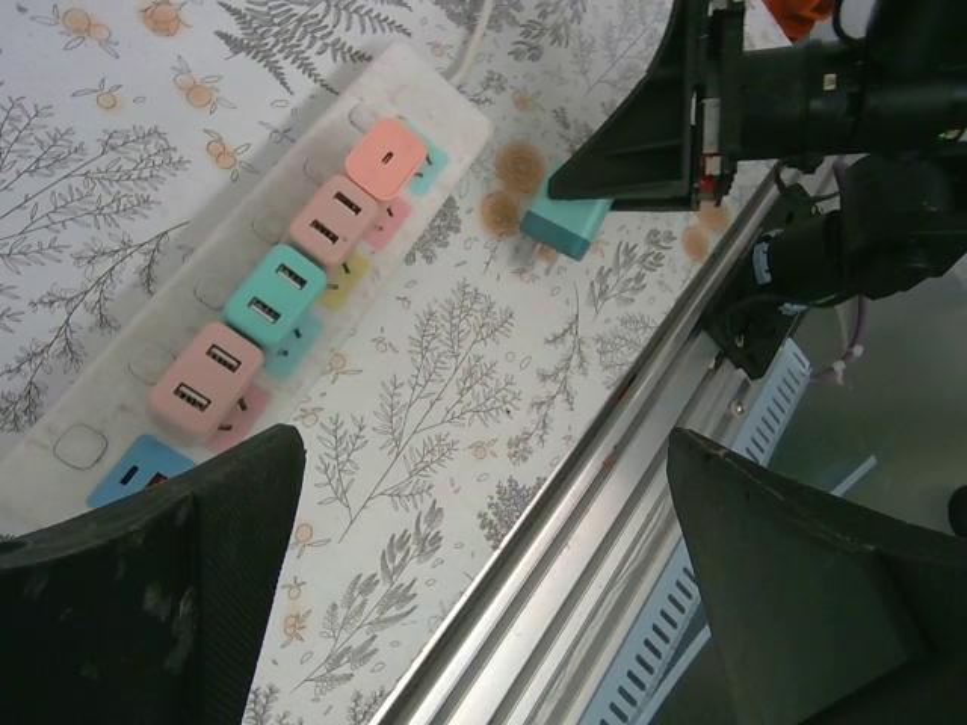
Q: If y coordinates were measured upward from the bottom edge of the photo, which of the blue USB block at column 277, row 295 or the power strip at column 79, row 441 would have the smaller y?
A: the power strip
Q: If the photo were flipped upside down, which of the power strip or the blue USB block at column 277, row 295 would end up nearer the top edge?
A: the power strip
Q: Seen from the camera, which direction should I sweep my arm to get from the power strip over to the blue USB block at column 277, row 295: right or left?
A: right
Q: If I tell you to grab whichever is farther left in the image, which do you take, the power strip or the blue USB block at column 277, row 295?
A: the power strip
